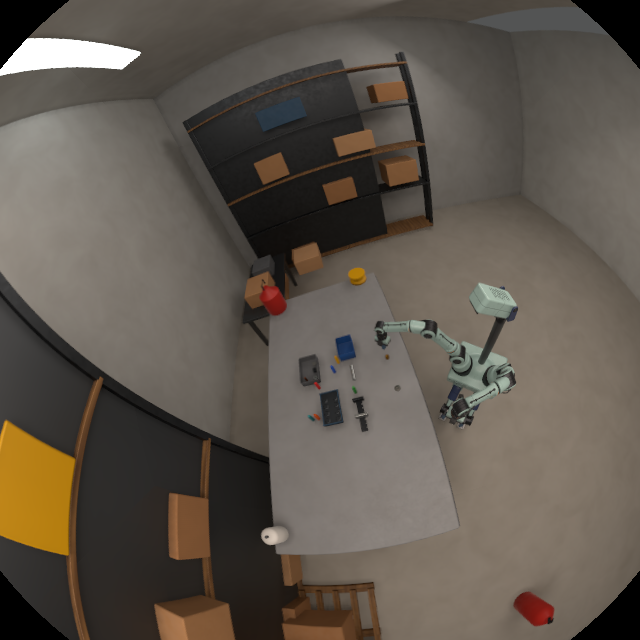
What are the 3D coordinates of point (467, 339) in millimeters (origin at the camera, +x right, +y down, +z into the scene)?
(1631, 216, 2367)

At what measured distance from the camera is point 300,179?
3.11 m

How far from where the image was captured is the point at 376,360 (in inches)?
67.43

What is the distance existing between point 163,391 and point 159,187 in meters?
2.42

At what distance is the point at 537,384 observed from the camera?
1.74 metres

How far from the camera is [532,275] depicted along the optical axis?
251.1 centimetres

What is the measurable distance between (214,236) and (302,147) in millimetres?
1948

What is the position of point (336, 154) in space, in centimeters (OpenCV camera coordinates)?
(23.0, -230.9, 287.6)

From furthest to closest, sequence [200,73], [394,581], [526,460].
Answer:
[200,73] → [526,460] → [394,581]

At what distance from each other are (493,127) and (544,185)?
156.7 cm

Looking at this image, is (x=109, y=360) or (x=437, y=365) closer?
(x=109, y=360)

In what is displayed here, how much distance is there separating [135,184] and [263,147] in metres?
1.73

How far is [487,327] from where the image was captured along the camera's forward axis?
2.36m

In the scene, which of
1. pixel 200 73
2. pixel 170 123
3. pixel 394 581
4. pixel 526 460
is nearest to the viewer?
pixel 394 581

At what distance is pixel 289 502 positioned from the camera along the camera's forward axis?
4.039 ft

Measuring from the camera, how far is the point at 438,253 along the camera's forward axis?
3.35 metres

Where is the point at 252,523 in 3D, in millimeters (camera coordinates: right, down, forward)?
(-473, 1426, 1255)

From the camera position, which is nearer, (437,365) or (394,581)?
(394,581)

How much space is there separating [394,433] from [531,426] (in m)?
1.58

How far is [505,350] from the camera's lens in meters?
2.11

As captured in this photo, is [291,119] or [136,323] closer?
[136,323]

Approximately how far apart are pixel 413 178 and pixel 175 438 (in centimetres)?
409.4

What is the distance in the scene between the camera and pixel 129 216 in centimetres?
177.4
